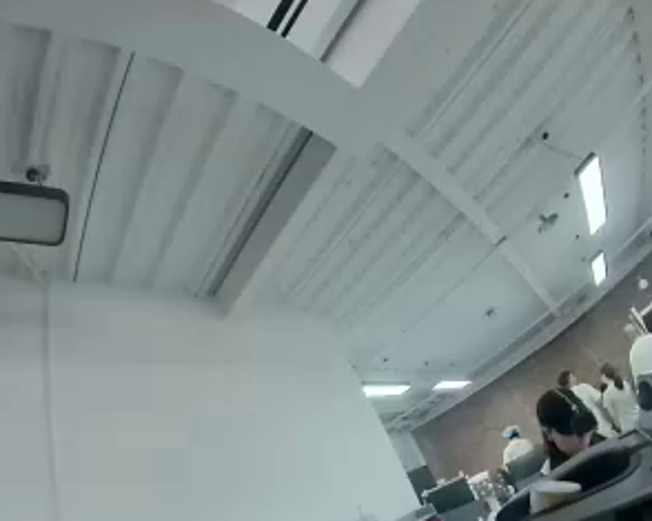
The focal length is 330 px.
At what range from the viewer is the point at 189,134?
1.412 metres

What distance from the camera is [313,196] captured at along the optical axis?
1.723 meters

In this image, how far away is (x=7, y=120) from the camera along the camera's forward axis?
0.940m

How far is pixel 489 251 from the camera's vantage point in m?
3.359

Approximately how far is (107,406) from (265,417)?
809mm

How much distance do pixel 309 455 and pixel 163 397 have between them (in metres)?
0.833

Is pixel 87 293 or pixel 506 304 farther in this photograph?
pixel 506 304

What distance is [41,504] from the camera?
0.604 m

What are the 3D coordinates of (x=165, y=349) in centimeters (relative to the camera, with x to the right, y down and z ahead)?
(-79.2, 41.3, 149.7)

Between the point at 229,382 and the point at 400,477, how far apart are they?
1298 millimetres

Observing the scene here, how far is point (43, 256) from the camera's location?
1.298 meters

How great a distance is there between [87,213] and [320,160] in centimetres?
110.5

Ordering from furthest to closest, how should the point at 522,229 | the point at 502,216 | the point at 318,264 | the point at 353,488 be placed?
1. the point at 522,229
2. the point at 502,216
3. the point at 318,264
4. the point at 353,488

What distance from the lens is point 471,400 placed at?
6.328 metres

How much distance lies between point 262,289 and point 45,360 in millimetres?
1472

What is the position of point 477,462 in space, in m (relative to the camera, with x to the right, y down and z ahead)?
(3.161, 3.578, 5.707)

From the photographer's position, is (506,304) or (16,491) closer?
(16,491)

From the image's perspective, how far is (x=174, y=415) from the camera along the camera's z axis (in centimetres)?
122.5

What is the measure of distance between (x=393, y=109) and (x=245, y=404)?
61.34 inches

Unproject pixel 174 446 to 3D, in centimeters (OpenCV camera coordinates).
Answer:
(-59.9, 73.9, 110.8)

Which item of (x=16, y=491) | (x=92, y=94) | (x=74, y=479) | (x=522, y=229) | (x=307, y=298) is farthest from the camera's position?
(x=522, y=229)

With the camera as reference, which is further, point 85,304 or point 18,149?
point 85,304

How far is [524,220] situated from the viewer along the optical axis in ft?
10.447
